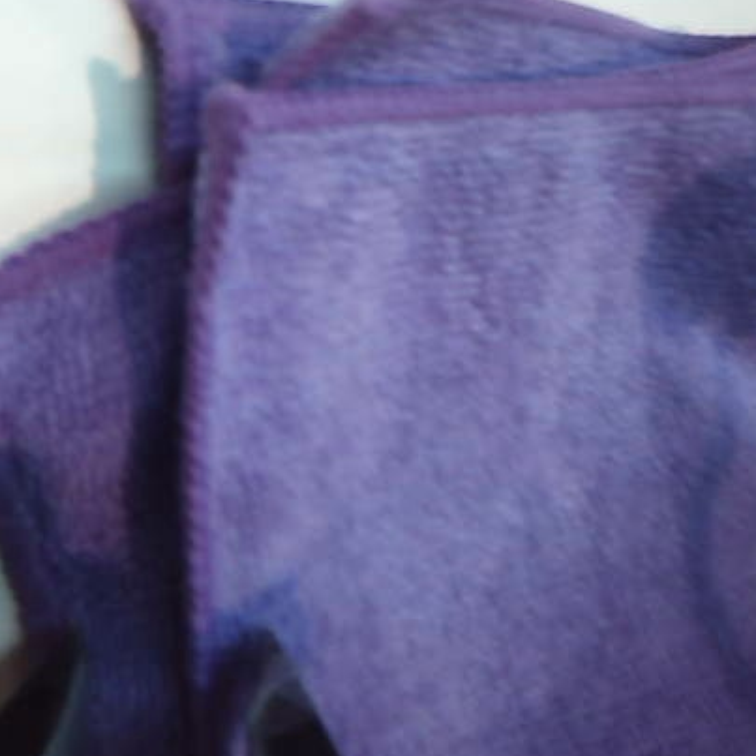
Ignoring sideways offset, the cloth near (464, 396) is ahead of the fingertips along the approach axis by 5.0 centimetres.
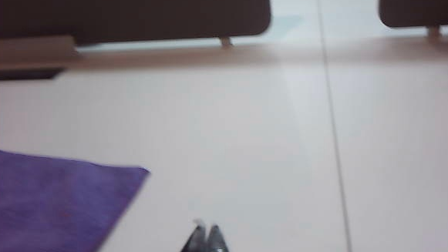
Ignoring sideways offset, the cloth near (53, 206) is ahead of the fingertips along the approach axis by 18.7 centimetres.
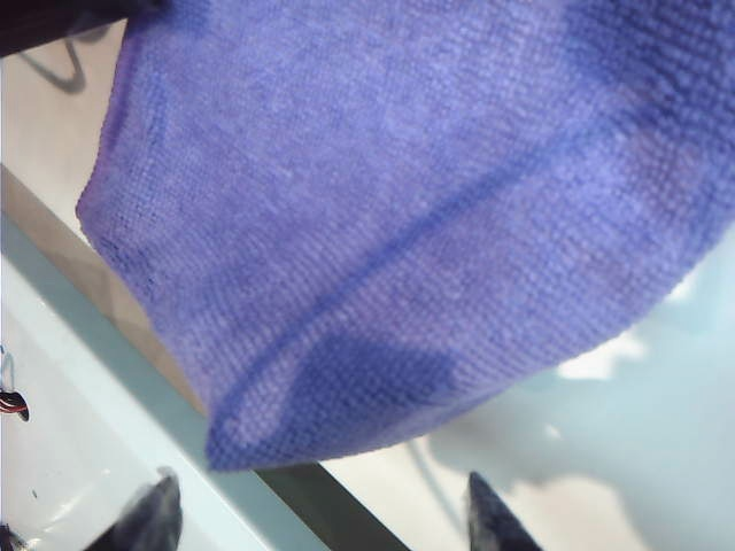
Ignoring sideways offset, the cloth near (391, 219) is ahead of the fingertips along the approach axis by 5.5 centimetres.
